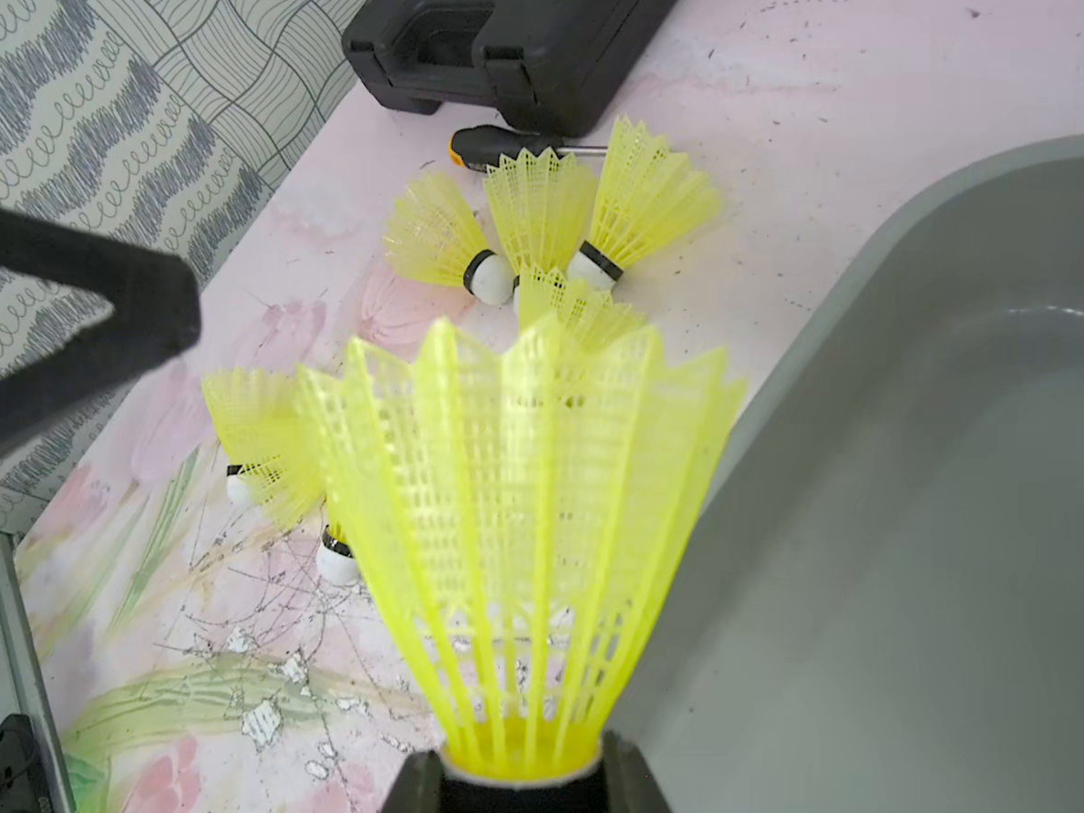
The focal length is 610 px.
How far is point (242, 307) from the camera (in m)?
0.509
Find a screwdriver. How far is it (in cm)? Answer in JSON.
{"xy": [476, 143], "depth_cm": 40.1}
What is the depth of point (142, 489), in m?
0.471
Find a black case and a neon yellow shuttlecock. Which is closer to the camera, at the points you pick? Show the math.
Black case: pixel (512, 15), depth ≈ 36.2 cm
Neon yellow shuttlecock: pixel (658, 197), depth ≈ 28.8 cm
Comparison: 28.8 < 36.2
Closer to the camera: neon yellow shuttlecock
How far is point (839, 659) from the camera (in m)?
0.211
